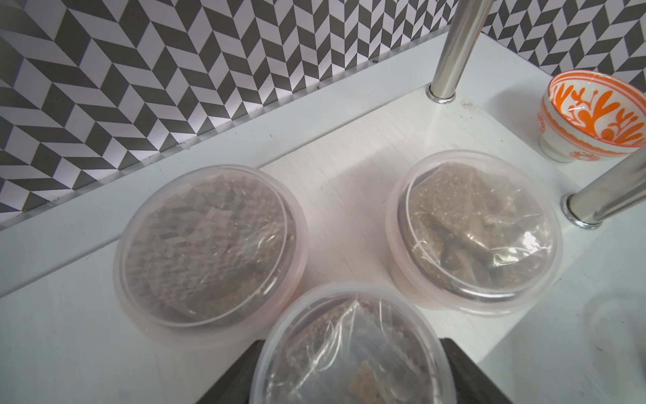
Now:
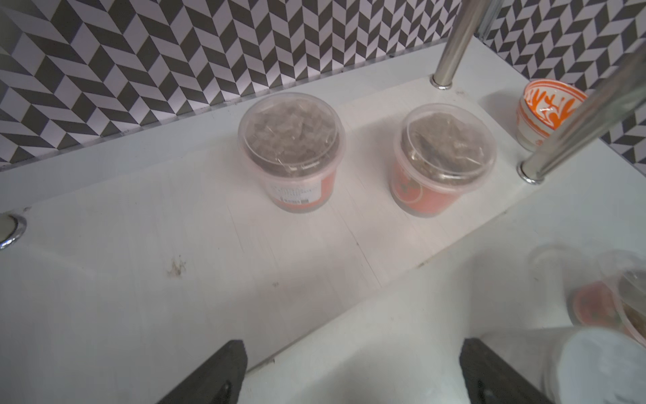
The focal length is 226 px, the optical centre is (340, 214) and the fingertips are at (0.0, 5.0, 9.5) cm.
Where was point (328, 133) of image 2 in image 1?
[277, 229]
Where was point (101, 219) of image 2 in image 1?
out of view
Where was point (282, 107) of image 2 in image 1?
[199, 194]
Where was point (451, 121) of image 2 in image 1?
[475, 179]
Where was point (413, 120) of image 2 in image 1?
[414, 178]
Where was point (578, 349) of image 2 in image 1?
out of view
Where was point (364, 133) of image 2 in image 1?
[346, 182]
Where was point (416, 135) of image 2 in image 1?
[422, 213]
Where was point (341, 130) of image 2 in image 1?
[298, 212]
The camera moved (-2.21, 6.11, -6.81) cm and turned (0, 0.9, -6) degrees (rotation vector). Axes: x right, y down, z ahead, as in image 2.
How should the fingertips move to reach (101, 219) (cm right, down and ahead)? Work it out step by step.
In image 1: out of view, so can't triangulate
Depth ≈ 19.2 cm
Right of the camera ≈ -20.4 cm
Down from the camera ≈ 0.3 cm
Offset = (right, down, depth) - fingertips = (-20.4, 0.3, 19.2) - (0.0, 5.0, 9.5) = (-20.4, -4.7, 9.7) cm
Would the fingertips close on that exact spot? no
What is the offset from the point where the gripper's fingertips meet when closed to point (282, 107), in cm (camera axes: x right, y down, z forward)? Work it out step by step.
In image 1: (199, 194)
Lens distortion: small
With the camera's turn undone = (199, 194) rotated by (0, -0.9, 6) degrees = (197, 179)
Disparity in x = 197 - 282 = -85 px
Pixels from centre = 197 - 340 = -143 px
Depth = (focal length · move right - pixels from centre · move ahead) / disparity = (226 · (-2.21) - (-143) · (-6.81)) / (-85) = (-499.46 - 973.83) / (-85) = -1473.29 / (-85) = 17.3 cm
Right of the camera ≈ -4.4 cm
Down from the camera ≈ -7.7 cm
Offset = (right, down, depth) - fingertips = (-4.4, -7.7, 17.3) - (0.0, 5.0, 9.5) = (-4.4, -12.7, 7.8) cm
Would the fingertips close on that exact spot? no
